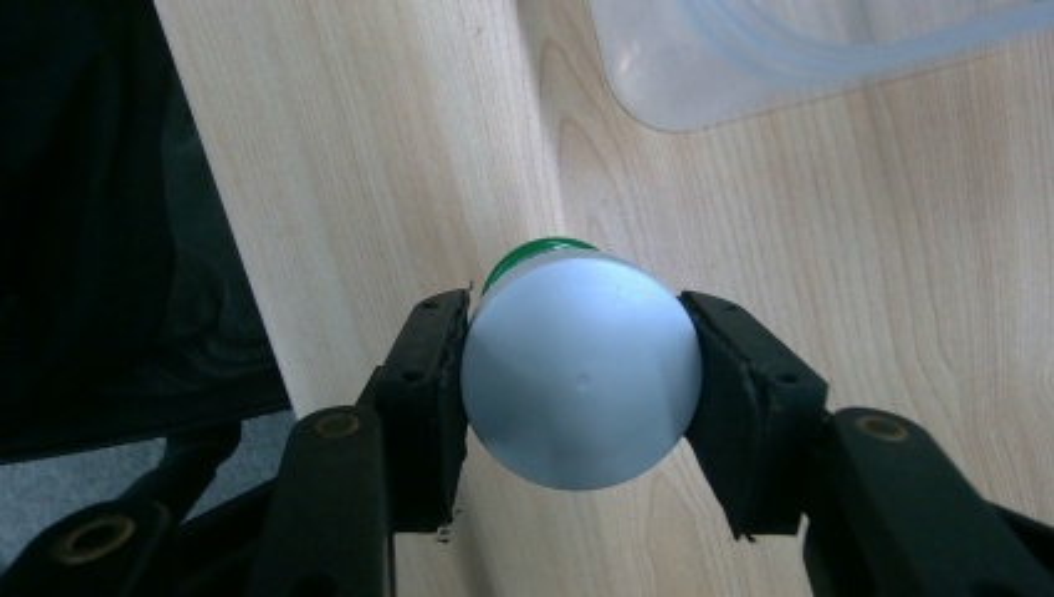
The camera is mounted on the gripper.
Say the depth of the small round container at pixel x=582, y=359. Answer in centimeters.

8.3

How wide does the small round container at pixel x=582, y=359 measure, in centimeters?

3.8

